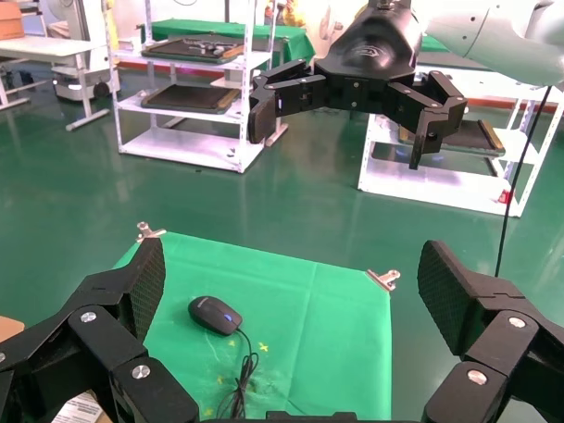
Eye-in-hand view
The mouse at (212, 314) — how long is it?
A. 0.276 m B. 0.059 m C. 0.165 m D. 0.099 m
D. 0.099 m
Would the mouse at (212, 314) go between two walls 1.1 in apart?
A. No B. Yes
A. No
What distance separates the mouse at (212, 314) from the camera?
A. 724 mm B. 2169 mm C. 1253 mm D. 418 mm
A. 724 mm
